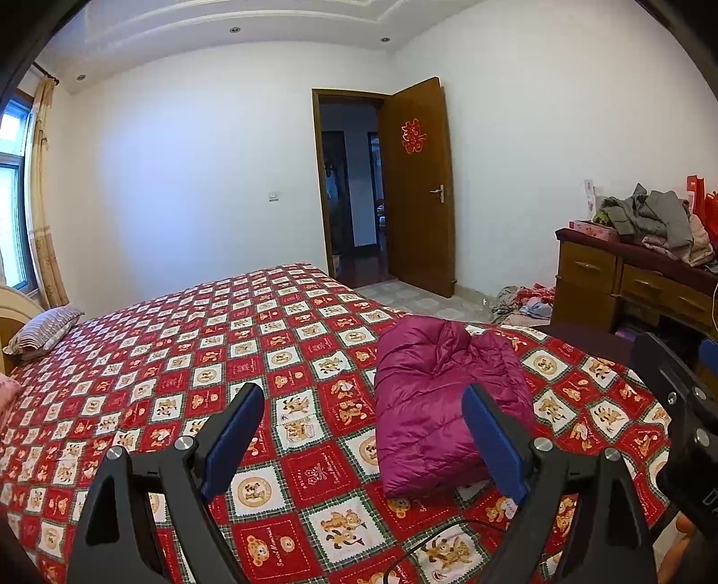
Which one's nearer, pixel (299,237) or pixel (443,425)?
Pixel (443,425) is nearer.
Which one's nearer, pixel (407,265) or pixel (451,131)?
Pixel (451,131) is nearer.
Which one's nearer, pixel (456,188) or pixel (335,147)?
Pixel (456,188) is nearer.
i need the depth for pixel (386,174)
(in metres)
2.66 metres.
What distance is there between pixel (386,174) and pixel (407,265), in metres?
Around 1.01 metres.
how far away is pixel (299,237) from pixel (443,425)
(in metres)
About 2.35 metres apart.
